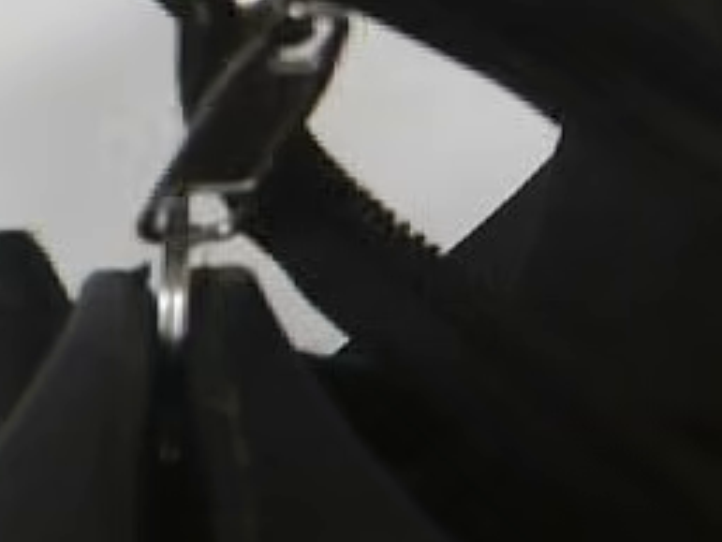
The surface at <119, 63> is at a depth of 32.7 centimeters.
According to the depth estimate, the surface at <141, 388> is 9.7 centimeters from the camera.
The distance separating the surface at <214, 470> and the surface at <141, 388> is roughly 1.0 centimeters.
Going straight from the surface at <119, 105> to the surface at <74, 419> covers 24.0 centimeters.
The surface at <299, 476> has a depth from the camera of 8.8 centimeters.
